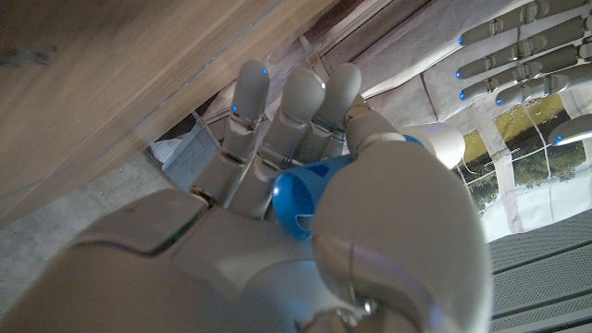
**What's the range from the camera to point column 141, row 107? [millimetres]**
Roughly 280 mm.

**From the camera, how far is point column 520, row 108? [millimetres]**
Roughly 526 mm.

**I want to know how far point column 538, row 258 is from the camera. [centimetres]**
Roughly 113.3 cm.

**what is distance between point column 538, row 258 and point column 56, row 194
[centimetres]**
Roughly 198.8 cm.

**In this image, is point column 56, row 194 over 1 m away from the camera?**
No.

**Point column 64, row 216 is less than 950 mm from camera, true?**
Yes.

